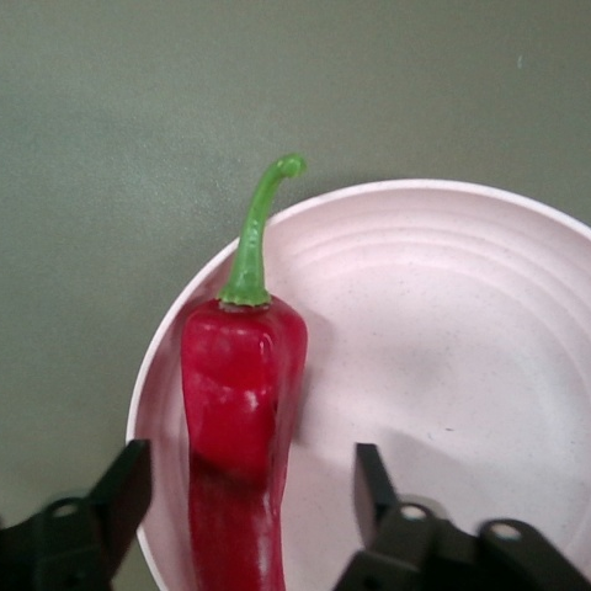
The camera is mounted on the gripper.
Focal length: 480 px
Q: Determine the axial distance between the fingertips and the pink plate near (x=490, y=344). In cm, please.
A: 1.3cm
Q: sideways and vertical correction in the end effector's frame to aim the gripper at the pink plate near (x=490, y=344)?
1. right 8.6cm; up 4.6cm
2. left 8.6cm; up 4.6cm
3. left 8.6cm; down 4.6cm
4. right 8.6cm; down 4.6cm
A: 1.
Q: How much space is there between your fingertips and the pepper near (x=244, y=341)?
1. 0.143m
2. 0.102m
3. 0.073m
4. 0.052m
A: 4.
